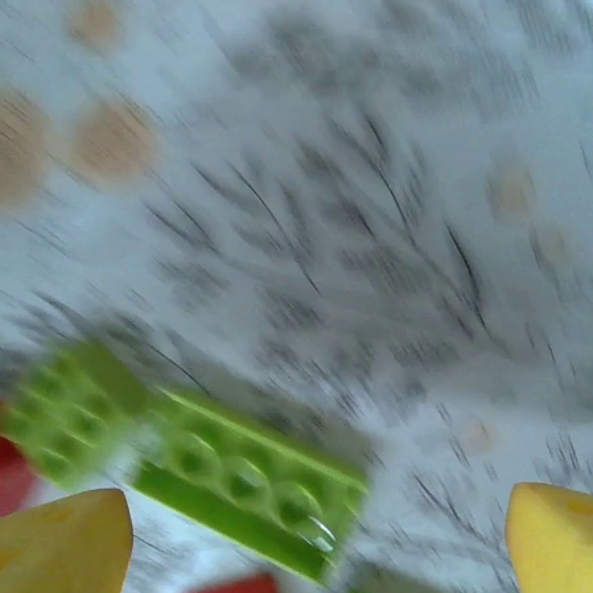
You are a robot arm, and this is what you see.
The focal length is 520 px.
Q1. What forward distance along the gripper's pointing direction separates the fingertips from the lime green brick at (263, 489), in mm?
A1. 41

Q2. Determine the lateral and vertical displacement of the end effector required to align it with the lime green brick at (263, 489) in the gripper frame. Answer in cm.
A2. left by 1.5, down by 3.4

